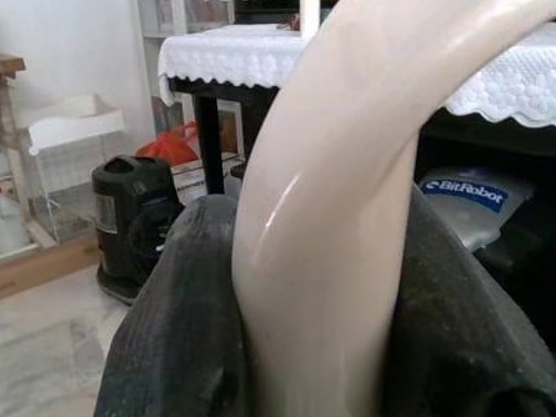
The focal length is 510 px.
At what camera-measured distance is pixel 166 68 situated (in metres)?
1.47

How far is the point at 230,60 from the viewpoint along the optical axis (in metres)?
1.29

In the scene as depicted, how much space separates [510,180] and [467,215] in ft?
0.44

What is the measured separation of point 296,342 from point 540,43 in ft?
2.78

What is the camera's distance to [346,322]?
0.203 ft

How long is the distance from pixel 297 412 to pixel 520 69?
32.38 inches

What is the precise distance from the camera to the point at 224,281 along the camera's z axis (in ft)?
0.21

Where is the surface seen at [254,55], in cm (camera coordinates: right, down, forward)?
(-5.9, -37.1, 122.6)

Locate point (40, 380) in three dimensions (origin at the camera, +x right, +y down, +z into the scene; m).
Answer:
(-0.583, 0.422, 1.191)

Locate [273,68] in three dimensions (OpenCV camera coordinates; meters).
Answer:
(-0.013, -0.331, 1.192)

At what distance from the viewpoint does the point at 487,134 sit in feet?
2.86

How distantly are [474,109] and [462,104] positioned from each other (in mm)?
26

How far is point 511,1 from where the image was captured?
77 millimetres

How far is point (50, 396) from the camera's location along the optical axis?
1144 mm

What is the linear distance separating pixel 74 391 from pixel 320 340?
126.8cm

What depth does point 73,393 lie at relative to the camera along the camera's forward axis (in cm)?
115.2

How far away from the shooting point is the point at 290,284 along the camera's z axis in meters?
0.06
